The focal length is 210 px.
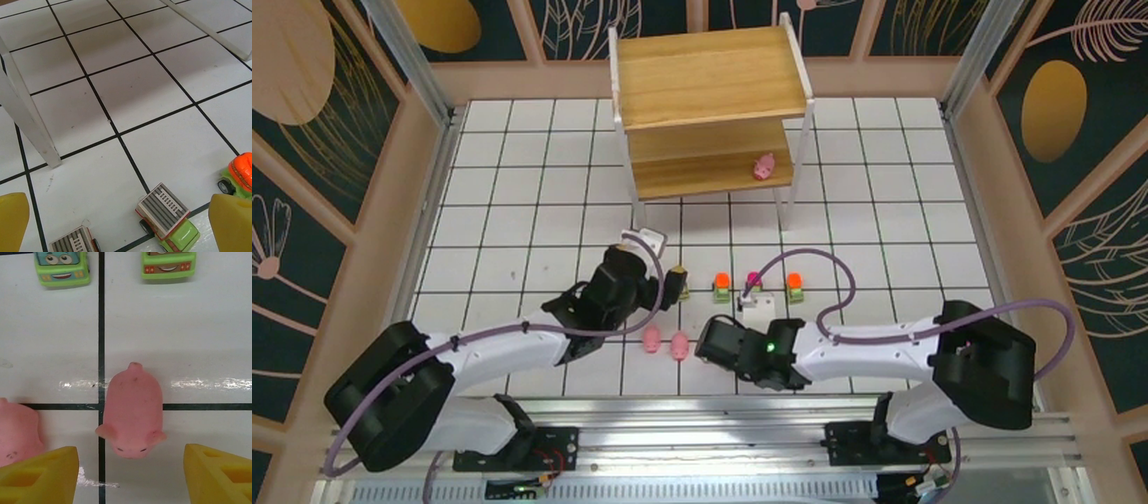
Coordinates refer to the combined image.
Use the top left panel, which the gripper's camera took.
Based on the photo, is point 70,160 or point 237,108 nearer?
point 70,160

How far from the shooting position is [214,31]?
0.332 metres

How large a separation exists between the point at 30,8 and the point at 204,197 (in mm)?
410

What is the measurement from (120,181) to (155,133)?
6.6 centimetres

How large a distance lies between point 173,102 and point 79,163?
0.130 meters

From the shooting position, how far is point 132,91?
0.868ft

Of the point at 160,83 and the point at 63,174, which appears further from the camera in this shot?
the point at 160,83

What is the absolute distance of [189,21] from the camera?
1.143 feet

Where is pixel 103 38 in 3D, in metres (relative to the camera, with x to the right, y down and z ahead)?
(-0.035, -0.133, 0.323)

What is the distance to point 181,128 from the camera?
236 mm

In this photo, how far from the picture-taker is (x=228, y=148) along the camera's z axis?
22.2 cm

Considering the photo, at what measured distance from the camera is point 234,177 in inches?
7.11

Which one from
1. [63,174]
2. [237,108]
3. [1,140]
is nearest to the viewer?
[63,174]

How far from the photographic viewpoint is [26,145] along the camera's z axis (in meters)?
0.223

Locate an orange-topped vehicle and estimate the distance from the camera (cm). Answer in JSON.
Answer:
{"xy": [249, 176], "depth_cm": 17.0}

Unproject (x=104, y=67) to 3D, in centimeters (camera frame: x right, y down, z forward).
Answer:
(-3.0, -8.0, 28.8)

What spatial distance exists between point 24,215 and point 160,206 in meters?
0.098

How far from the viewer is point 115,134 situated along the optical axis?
0.757 ft
